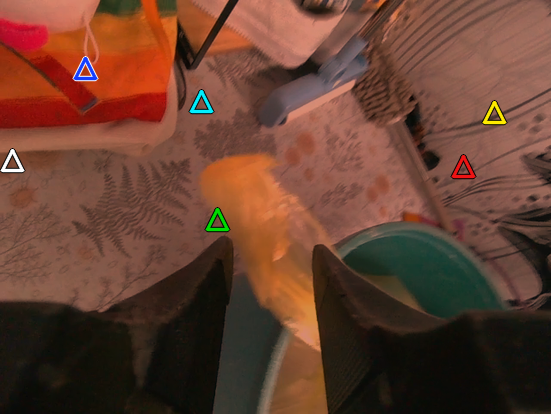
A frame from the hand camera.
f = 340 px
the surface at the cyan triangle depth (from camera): 18.4 inches
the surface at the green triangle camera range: 17.4 inches
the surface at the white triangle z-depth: 13.2 inches
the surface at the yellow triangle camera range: 25.1 inches
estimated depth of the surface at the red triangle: 28.4 inches
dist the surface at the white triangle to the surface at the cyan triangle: 9.2 inches
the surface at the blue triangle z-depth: 13.4 inches
